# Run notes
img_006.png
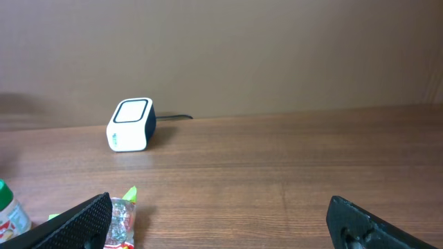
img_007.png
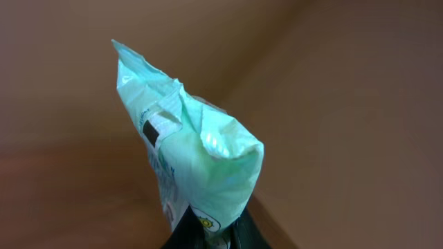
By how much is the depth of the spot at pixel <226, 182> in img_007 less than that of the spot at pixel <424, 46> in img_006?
45.5 cm.
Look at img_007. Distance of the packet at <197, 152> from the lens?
6.7 cm.
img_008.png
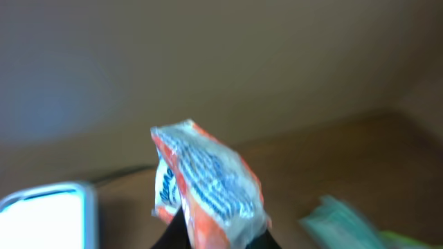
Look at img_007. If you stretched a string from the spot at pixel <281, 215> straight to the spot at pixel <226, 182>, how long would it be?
55.4 cm.
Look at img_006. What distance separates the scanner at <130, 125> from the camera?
49.4 cm.
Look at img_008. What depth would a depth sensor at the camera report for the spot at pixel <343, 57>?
37.4 cm.
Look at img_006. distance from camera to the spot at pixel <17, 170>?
48.6 cm.
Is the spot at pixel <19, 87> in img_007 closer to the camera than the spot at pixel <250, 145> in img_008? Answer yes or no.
Yes.
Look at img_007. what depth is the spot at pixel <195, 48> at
35.6 cm.
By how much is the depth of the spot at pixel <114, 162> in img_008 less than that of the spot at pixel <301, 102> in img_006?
24.1 cm.
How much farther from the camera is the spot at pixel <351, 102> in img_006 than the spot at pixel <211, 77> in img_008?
28.9 cm.
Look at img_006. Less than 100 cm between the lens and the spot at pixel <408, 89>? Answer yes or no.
Yes.
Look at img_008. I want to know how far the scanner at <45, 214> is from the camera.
26.1 cm.
